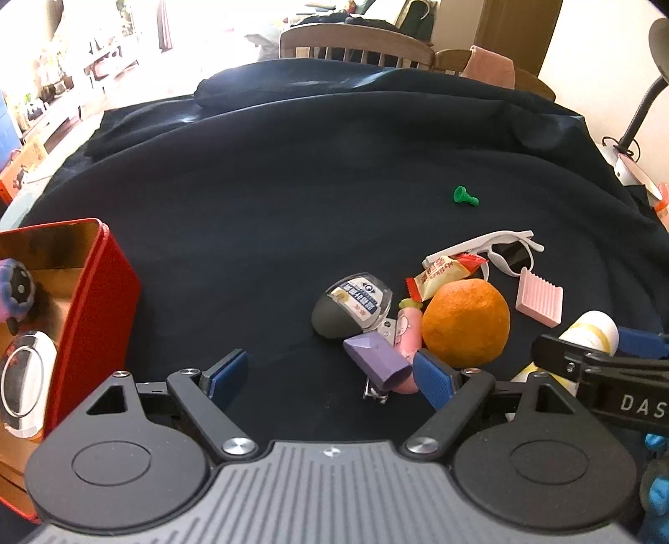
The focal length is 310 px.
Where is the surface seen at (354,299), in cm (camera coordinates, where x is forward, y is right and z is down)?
(19.2, 1.5, 1.2)

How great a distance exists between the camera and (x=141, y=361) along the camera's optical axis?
0.173 m

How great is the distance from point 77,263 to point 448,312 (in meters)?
0.265

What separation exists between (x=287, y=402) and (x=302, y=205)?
158mm

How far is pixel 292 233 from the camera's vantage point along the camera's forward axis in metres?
0.239

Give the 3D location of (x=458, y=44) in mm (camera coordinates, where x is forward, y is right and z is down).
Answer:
(1458, 825, -1507)

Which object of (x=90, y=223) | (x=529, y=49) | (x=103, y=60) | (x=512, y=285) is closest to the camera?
(x=90, y=223)

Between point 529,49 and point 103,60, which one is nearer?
point 529,49

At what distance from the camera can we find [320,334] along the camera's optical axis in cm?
19.4

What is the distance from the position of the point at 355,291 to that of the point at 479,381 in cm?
11.5

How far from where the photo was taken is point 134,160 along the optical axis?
23.7 centimetres

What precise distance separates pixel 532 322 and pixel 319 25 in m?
0.910

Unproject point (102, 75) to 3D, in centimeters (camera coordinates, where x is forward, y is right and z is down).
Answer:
(207.1, -236.0, -212.3)

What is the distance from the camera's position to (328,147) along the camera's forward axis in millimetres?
283

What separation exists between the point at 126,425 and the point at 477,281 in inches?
6.91

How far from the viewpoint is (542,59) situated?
1475 millimetres

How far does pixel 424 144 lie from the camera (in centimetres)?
30.6

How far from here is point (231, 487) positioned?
0.049 metres

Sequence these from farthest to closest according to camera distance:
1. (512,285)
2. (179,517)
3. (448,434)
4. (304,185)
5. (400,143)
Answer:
(400,143) → (304,185) → (512,285) → (448,434) → (179,517)

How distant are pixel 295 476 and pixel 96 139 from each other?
0.430m

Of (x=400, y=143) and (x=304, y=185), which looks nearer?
(x=304, y=185)

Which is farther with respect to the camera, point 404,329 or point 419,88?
point 419,88

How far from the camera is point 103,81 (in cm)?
208.6
